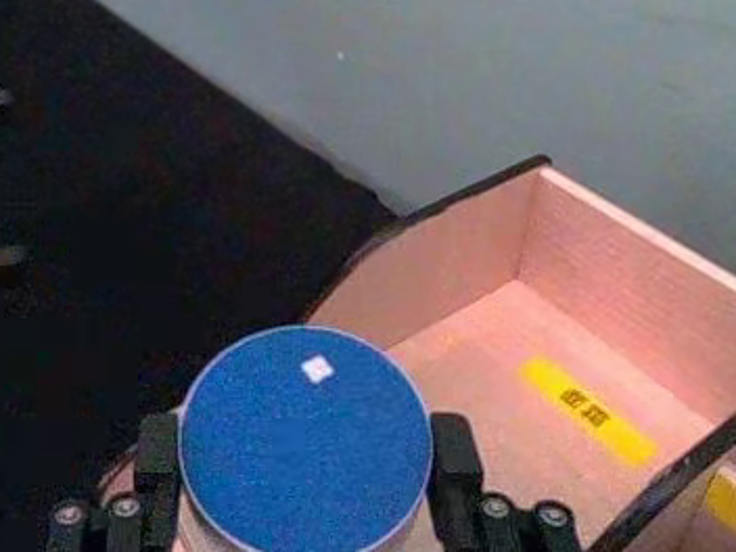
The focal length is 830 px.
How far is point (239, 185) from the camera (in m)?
0.535
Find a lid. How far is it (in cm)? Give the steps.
Position in the image: (304, 442)
Edge pixels: (178, 445), (431, 445)
Size in the image = 431 - 178 = 253 px
Actual size: about 4.6 cm
Depth = focal length * actual size / size in the image = 830 * 4.6 / 253 = 15.1 cm
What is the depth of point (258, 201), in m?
0.520
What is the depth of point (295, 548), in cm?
14.1
